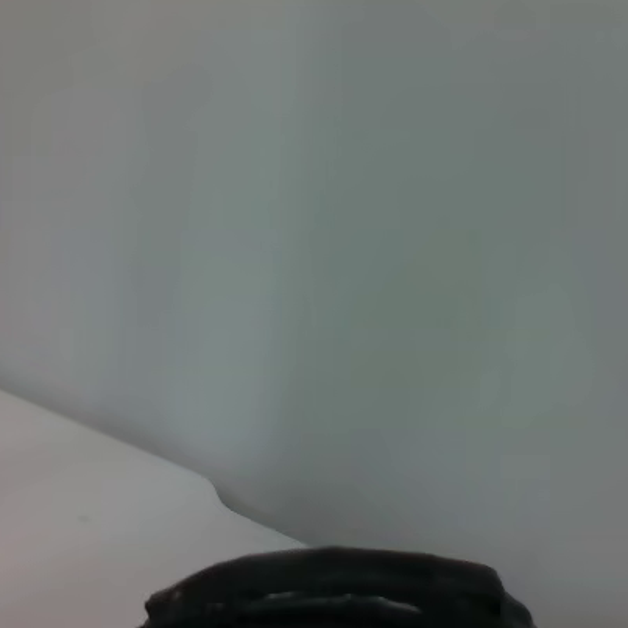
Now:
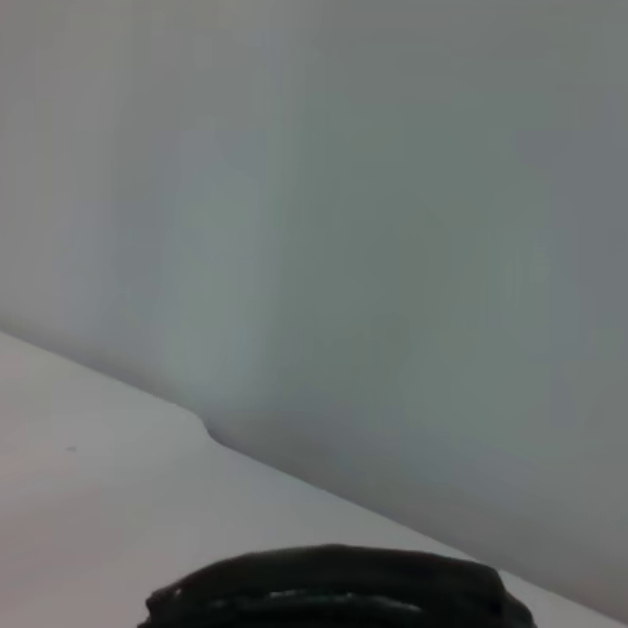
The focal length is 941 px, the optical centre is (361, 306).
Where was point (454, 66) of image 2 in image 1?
[461, 138]
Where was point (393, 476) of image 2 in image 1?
[405, 542]
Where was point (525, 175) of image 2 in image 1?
[534, 245]
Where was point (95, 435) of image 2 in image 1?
[106, 503]
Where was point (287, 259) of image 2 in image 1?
[296, 324]
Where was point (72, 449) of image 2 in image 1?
[83, 518]
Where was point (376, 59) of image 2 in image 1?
[383, 131]
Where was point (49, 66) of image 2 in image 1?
[58, 132]
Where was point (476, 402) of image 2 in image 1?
[488, 469]
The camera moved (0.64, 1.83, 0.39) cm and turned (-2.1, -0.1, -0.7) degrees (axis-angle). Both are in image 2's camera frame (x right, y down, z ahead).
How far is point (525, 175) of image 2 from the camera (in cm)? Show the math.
Match in image 1: (534, 245)
Lens distortion: small
With the camera's turn undone = (534, 245) rotated by (2.1, 0.1, 0.7) degrees = (537, 212)
Parallax in y = 212 - 175 = 37 px
Pixels from centre = 212 - 306 = -94 px
Depth = (focal length · move down - pixels from centre · move ahead) / parallax = (941 · 1.83 - (-94) · 0.39) / 37 = (1722.03 - (-36.66)) / 37 = 1758.69 / 37 = 47.5 cm
